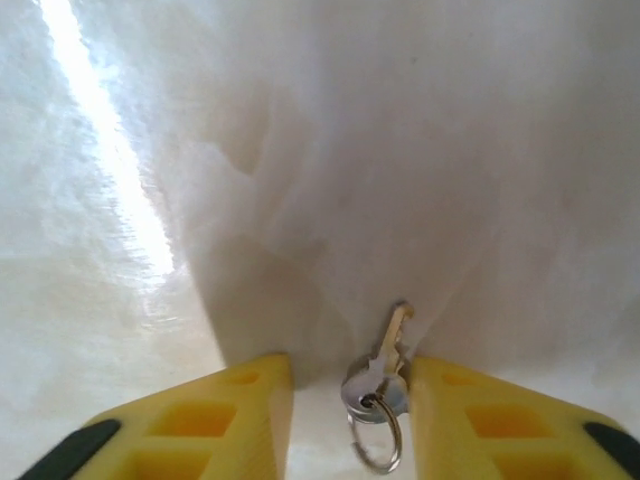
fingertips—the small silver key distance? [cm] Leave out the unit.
0.7
